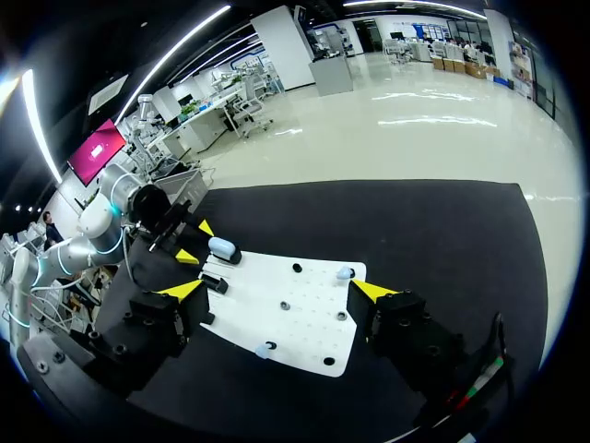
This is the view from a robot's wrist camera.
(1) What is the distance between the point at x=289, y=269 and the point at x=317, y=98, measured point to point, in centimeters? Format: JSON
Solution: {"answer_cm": 392}
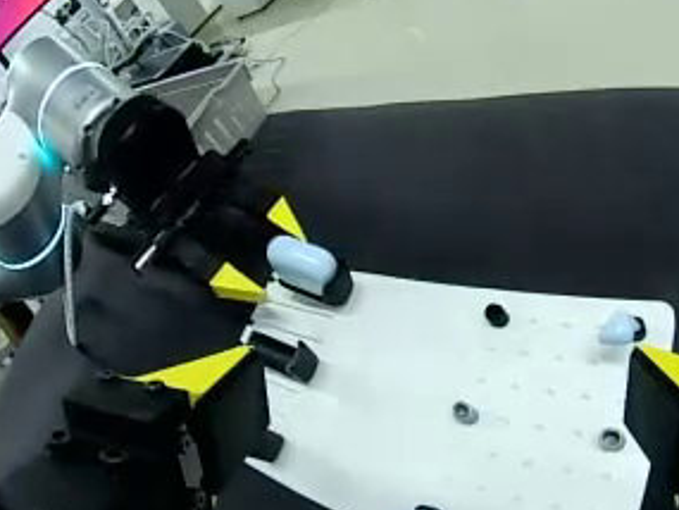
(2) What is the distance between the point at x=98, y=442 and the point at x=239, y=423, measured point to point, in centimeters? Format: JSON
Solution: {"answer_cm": 3}
